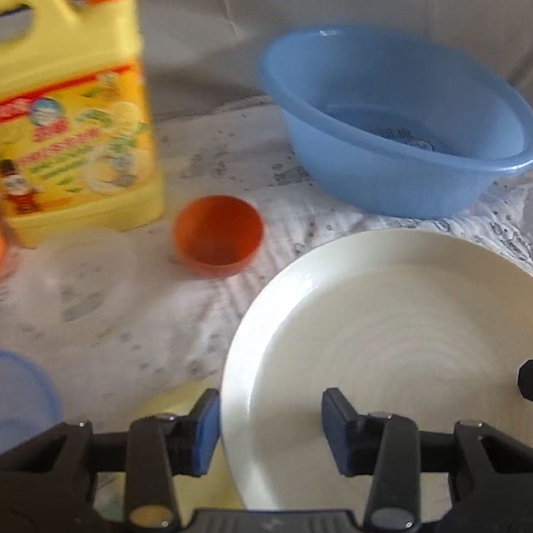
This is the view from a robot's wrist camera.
Prompt: In a horizontally flipped print of this photo, which half, left or right, should you tell a friend to check for the part of the blue wash basin at (399,122)?
Response: Left.

Prompt: To spot the large white plate at (405,332) near the end of an edge-to-edge sweep of the photo, should the sweep begin at the left or right edge?
Response: Left.

Prompt: To bring the large white plate at (405,332) to the middle of the view, should the image content be dragged right or left?
Response: Left.

Prompt: When the yellow detergent jug at (58,117) is dragged toward the photo's centre, which side of it leads, right or left?
Response: Right.

Prompt: Going by the picture, should the yellow detergent jug at (58,117) be shifted right or left to make it more off-centre?
Response: Left.

